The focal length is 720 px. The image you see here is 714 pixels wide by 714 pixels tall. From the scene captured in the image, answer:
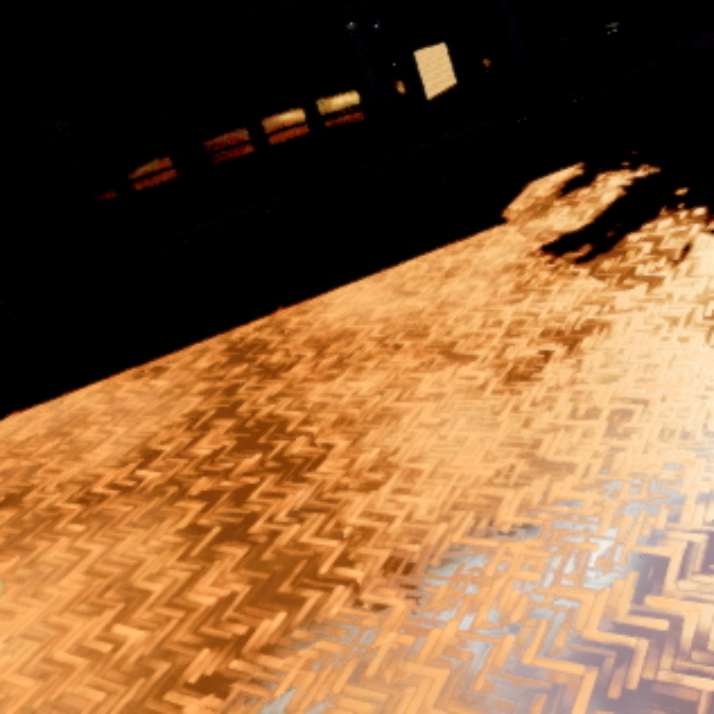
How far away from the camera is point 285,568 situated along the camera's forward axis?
6136mm

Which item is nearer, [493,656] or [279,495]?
[493,656]

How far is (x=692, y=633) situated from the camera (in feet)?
13.3

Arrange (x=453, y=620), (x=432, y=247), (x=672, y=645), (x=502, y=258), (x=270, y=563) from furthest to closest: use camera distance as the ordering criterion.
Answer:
(x=432, y=247)
(x=502, y=258)
(x=270, y=563)
(x=453, y=620)
(x=672, y=645)

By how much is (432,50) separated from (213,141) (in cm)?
2748

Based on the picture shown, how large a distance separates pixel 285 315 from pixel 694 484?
743cm

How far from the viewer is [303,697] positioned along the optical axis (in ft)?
16.0

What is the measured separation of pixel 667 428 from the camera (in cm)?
577

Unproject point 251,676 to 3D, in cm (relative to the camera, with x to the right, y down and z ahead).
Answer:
(-69, 224, 524)

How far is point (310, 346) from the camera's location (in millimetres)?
10019

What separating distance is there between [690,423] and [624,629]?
7.08 ft

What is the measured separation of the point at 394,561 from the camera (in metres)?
5.68

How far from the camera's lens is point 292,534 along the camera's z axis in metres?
6.50

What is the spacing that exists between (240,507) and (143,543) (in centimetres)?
94

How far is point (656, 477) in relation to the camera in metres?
5.32

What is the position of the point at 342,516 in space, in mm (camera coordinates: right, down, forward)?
(-82, 1400, 6458)

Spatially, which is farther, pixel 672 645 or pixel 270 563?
pixel 270 563

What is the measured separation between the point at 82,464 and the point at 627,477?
21.4 feet

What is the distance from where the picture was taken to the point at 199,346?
37.6ft

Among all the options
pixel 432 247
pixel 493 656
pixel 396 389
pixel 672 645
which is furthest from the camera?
pixel 432 247

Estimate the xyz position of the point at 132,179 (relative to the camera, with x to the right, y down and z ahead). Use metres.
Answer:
(-5.31, -4.37, 19.47)

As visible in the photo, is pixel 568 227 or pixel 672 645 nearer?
pixel 672 645

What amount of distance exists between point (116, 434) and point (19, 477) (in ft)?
3.78
